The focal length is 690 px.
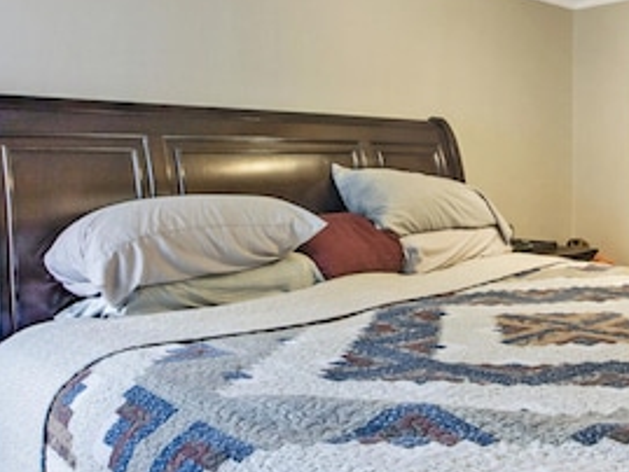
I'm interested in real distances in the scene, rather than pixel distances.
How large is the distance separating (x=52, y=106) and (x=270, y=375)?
1418mm

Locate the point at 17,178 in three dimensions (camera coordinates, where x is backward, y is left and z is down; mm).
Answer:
(-2251, 869, -183)

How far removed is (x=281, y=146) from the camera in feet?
9.36

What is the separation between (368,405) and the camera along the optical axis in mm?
1146

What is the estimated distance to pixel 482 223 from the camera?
2902 millimetres

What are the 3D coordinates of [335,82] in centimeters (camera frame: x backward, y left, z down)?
(-314, -11, -70)

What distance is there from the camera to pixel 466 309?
1.91 metres

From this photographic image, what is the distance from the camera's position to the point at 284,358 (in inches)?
58.1

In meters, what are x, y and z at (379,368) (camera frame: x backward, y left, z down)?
(-1.39, -0.14, 0.26)

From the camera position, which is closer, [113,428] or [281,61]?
[113,428]

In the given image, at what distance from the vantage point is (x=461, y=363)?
4.59 feet

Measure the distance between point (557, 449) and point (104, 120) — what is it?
1962 mm

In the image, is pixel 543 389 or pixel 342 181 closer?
pixel 543 389

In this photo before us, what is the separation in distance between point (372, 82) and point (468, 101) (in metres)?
0.71

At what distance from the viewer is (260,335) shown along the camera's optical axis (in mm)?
1703

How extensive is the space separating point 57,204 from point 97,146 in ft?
0.78

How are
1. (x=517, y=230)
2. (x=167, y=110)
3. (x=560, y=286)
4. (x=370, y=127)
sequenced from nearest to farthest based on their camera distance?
(x=560, y=286) < (x=167, y=110) < (x=370, y=127) < (x=517, y=230)

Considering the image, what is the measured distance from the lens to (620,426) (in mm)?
988

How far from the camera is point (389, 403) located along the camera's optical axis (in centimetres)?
115

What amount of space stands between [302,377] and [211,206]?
3.15 feet

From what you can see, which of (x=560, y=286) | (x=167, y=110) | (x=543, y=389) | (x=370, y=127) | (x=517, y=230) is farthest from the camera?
(x=517, y=230)

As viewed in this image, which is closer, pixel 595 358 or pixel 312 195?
pixel 595 358

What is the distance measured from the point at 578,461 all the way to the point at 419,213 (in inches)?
73.5
